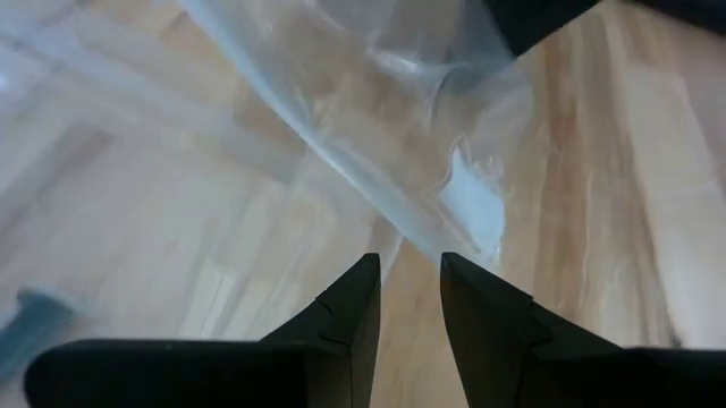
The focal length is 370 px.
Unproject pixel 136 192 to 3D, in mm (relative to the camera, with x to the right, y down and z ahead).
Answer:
(-85, -6, 134)

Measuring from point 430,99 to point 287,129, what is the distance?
0.253 feet

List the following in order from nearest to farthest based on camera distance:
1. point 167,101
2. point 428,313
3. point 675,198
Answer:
point 428,313, point 167,101, point 675,198

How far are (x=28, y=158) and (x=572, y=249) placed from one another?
0.22 meters

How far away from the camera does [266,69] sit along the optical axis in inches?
7.02

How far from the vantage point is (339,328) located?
0.06 meters

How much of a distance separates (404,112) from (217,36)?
0.10 metres

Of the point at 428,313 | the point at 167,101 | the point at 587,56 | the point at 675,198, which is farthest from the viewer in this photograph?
the point at 587,56

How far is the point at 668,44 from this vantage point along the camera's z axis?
0.28 meters

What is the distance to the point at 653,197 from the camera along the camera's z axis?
0.19 m

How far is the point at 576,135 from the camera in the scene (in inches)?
8.00

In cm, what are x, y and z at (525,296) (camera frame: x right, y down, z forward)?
(3.3, 1.8, 7.5)

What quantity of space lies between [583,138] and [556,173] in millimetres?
38

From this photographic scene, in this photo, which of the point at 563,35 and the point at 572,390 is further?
the point at 563,35

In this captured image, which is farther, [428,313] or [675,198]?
[675,198]

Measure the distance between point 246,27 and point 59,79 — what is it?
87 millimetres

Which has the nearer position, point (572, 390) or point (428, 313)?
point (572, 390)

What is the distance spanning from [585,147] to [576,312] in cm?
9.8

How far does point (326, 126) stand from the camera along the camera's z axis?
16.6cm

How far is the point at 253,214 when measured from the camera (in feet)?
0.46

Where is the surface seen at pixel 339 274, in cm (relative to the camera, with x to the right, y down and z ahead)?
(-1.0, 2.5, 13.5)

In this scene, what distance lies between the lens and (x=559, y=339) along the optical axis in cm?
5.8

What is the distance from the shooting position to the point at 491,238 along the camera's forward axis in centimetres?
15.6
